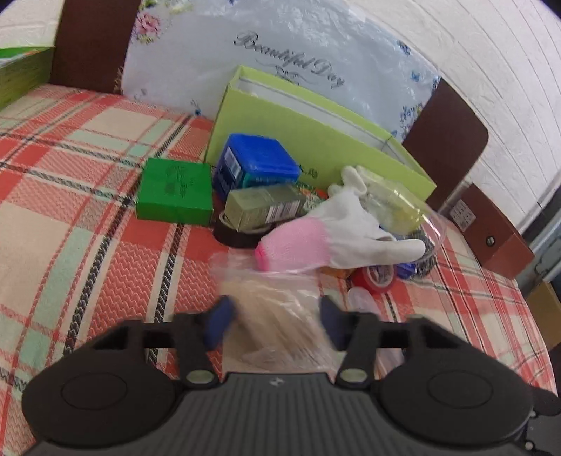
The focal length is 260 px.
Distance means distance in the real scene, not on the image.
### From the spot at pixel (469, 96), how far is the spot at pixel (236, 40)? Tell me briefly.
Estimated: 457 mm.

### What depth does the camera see the spot at pixel (378, 199) at? Tell me briefly.
Maybe 275 mm.

### Please estimate how far the spot at pixel (378, 199) lies from the spot at pixel (182, 115). Tell me briefly.
approx 290 mm

### Is the separation between the spot at pixel (409, 282) and the camera under 700 mm?
yes

